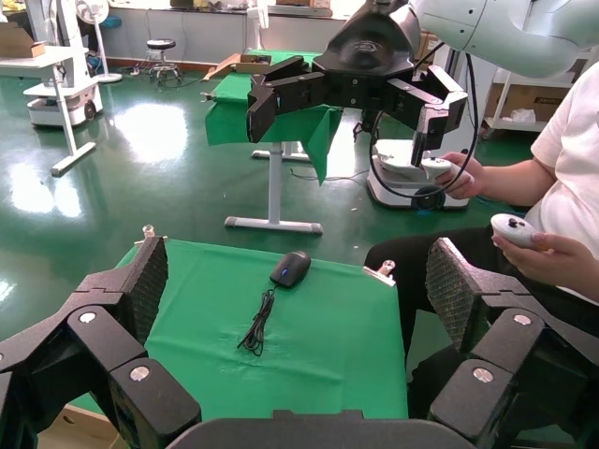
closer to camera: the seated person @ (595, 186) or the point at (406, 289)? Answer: The seated person @ (595, 186).
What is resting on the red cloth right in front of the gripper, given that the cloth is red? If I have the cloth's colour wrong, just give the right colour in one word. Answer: Green
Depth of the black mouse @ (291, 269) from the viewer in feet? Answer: 2.8 ft.
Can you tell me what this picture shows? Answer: A robot gripper's view of a cloth-covered table with a computer mouse on it, with another robot arm and a person holding white controllers nearby in a room with a shiny floor.
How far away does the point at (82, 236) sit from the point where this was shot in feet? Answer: 7.6 ft.
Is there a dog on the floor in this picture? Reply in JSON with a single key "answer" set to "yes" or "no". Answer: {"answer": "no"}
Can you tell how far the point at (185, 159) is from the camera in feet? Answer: 10.7 ft.
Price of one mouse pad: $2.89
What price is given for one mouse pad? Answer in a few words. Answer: $2.89 each
